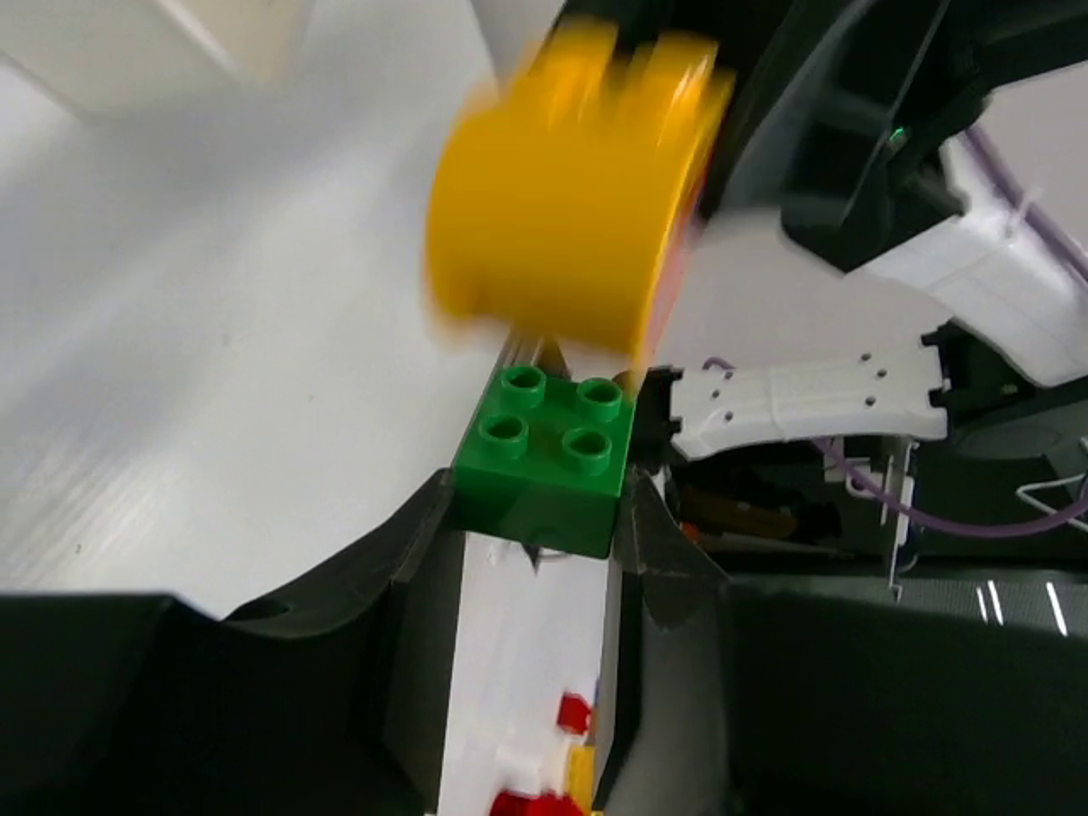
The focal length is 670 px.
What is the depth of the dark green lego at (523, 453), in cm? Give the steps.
Actual span ≈ 3.2 cm
Endpoints: (464, 442), (622, 473)
Span in the image = √((622 - 464)² + (473 - 442)²) = 161 px
Depth = focal length · actual span / span in the image = 670 · 3.2 / 161 = 13.3 cm
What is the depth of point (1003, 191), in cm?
31.2
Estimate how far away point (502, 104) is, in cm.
9.2
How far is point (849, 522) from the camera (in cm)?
422.8
